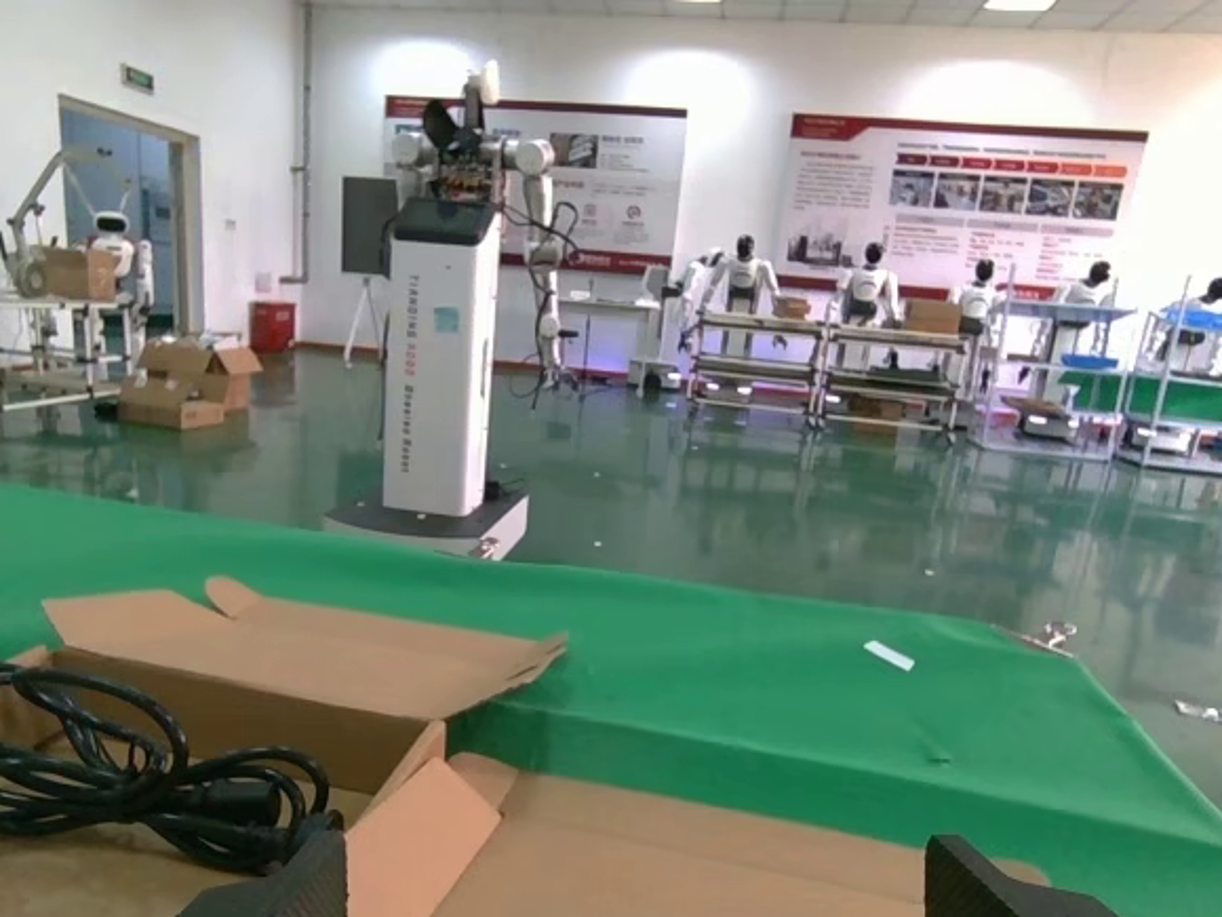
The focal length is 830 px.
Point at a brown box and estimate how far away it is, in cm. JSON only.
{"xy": [79, 275], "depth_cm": 466.8}
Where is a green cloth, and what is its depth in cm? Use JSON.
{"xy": [702, 694], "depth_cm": 58.7}
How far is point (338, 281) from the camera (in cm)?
692.6
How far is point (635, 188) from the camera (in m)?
6.270
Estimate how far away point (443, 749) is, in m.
0.431
